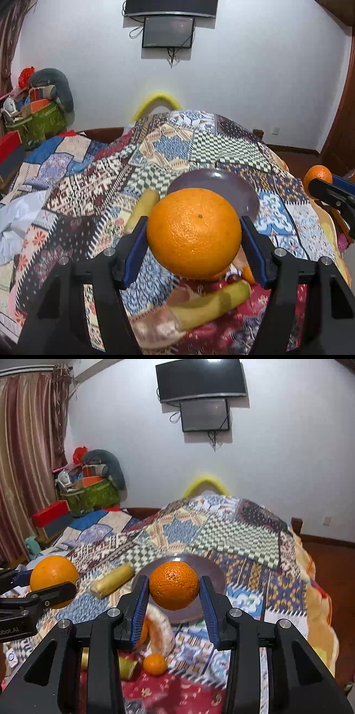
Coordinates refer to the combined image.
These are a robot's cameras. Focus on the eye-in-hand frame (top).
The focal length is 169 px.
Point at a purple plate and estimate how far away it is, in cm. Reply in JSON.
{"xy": [236, 188], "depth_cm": 38.1}
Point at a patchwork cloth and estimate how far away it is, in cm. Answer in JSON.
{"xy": [91, 191], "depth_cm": 31.4}
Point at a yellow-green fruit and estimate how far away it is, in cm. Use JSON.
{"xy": [211, 303], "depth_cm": 15.1}
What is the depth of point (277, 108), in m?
1.52
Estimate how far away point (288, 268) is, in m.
0.06
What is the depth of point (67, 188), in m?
0.31
